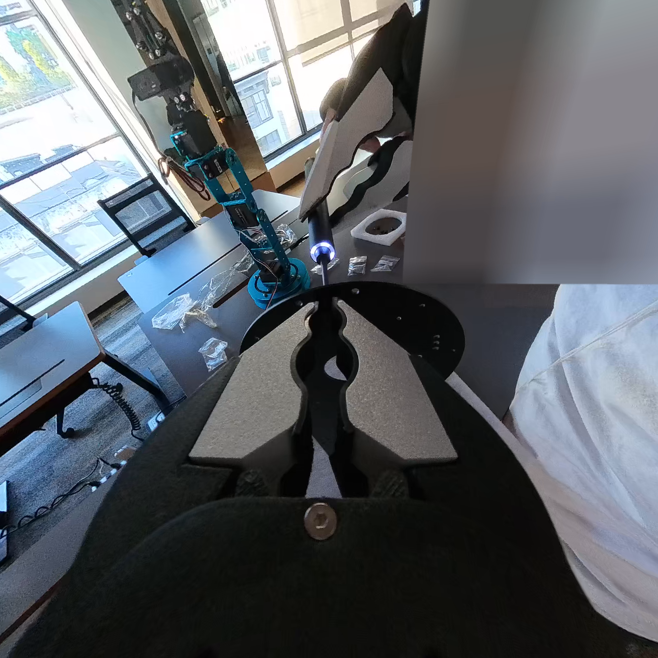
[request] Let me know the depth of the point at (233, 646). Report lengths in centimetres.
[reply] 3.8 centimetres.
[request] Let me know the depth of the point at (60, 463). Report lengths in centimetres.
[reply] 180.4 centimetres.
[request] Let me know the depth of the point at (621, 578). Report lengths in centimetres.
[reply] 26.8 centimetres.
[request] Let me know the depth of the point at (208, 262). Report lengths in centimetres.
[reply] 165.2 centimetres.
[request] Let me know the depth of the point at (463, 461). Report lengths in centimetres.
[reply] 6.4 centimetres.
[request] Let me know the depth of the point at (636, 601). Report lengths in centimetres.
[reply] 26.9 centimetres.
